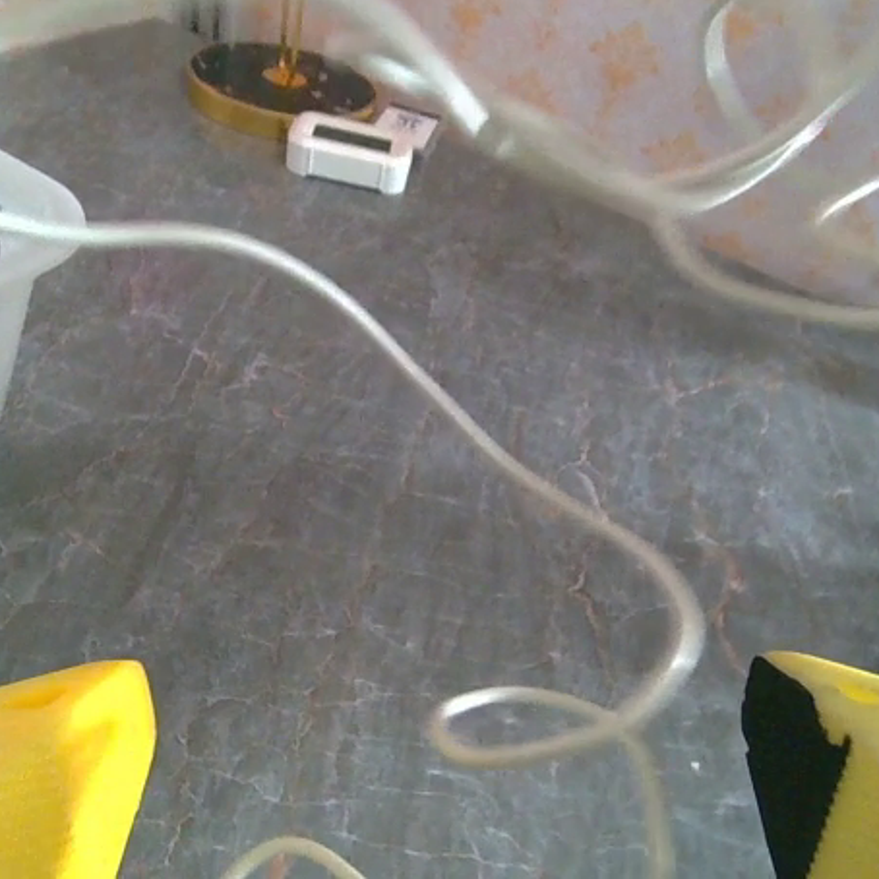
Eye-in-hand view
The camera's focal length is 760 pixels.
<question>Where is the white digital timer located with respect to the camera? Answer as x, y, z in cm, with axes x right, y down, z forward.</question>
<answer>[-6.1, -18.8, 54.0]</answer>
